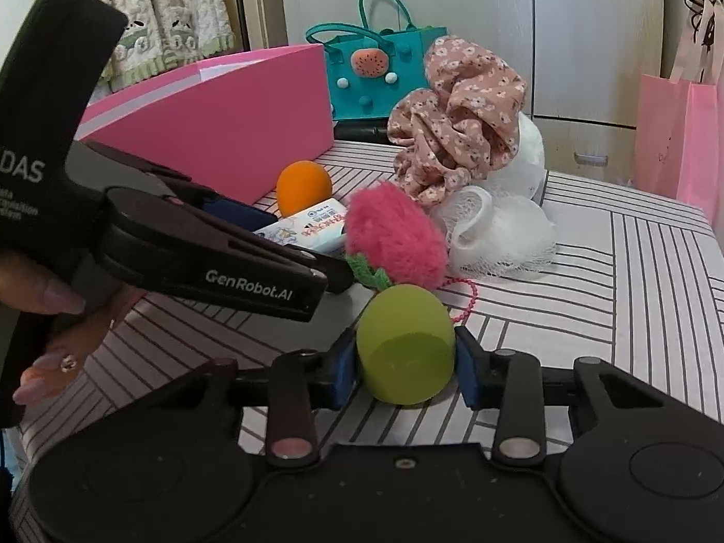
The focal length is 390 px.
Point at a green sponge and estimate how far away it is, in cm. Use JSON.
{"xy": [407, 351], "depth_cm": 12.3}
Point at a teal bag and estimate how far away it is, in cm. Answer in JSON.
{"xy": [381, 73], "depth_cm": 79.5}
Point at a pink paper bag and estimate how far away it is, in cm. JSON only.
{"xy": [677, 141], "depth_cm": 50.7}
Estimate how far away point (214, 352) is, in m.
0.17
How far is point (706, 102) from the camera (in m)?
0.42
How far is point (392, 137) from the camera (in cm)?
24.1
